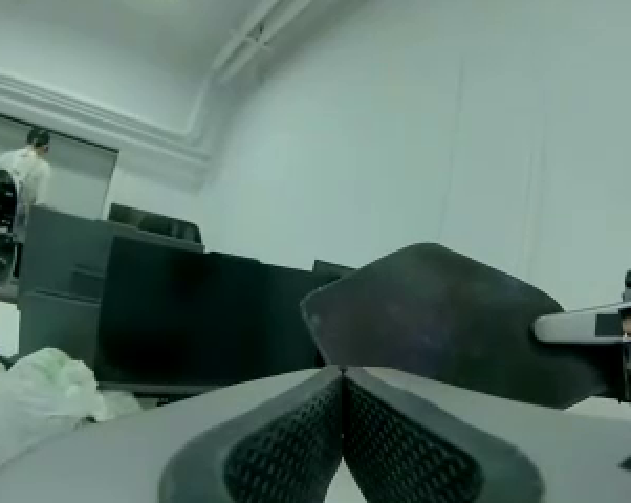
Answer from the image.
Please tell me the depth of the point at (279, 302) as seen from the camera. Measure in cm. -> 80.5
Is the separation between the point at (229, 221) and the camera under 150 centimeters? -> nope
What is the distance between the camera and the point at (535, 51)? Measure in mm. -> 751
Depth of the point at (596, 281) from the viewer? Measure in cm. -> 58.9
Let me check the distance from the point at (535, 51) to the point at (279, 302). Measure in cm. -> 110.1
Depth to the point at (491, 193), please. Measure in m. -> 0.856
